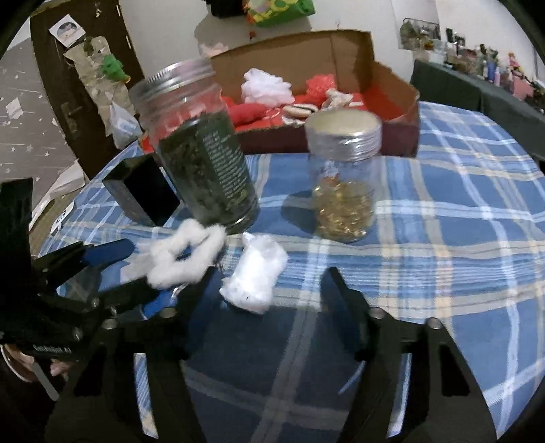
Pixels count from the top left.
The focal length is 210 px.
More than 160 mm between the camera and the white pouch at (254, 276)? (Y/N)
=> N
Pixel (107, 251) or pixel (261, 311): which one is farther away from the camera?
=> It's pixel (107, 251).
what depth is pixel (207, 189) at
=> About 132 mm from the camera.
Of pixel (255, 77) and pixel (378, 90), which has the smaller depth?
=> pixel (378, 90)
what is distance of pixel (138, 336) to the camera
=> Somewhere near 62 mm.
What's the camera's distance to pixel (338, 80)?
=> 340 mm or so.
